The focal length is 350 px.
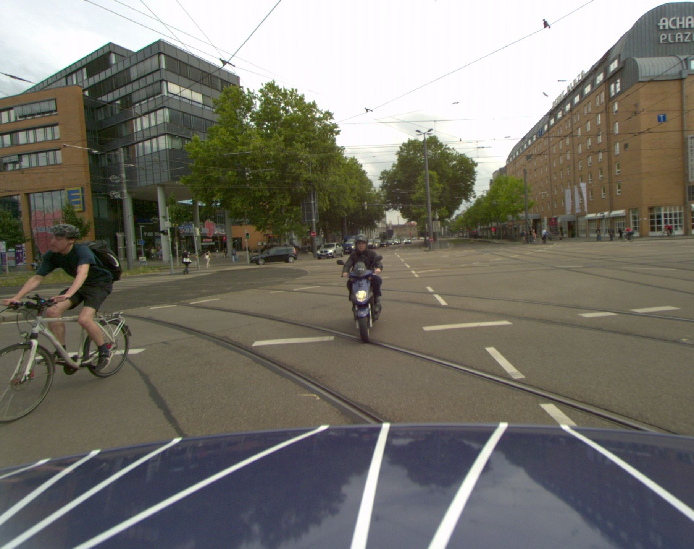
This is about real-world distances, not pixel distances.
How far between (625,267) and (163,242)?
192 ft

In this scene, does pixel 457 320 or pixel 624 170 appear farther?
pixel 624 170

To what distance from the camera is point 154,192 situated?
5187 cm

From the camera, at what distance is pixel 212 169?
35726 millimetres

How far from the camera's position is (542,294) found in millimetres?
9280

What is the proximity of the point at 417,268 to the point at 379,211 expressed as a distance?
201 ft

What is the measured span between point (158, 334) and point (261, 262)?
79.4 feet

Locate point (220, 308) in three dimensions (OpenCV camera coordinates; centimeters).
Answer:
(-351, 93, 1046)

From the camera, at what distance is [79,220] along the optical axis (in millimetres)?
40060

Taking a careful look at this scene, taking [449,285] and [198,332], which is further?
[449,285]

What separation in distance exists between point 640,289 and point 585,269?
5305 millimetres

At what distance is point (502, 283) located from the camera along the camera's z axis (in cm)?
1185

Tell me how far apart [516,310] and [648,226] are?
45993 millimetres

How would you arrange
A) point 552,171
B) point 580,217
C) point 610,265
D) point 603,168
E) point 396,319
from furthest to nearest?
1. point 552,171
2. point 580,217
3. point 603,168
4. point 610,265
5. point 396,319

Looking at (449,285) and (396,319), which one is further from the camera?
(449,285)

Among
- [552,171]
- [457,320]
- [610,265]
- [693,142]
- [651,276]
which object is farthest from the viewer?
[552,171]

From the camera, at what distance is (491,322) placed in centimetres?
684

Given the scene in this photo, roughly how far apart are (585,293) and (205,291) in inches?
541

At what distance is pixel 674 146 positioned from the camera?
37403 mm

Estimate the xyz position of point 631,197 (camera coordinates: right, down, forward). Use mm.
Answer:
(37294, -10021, 40897)

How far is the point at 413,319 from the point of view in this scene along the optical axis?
25.0 feet

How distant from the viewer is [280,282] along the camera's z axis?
636 inches

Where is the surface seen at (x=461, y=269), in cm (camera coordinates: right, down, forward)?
(598, -27, 1743)
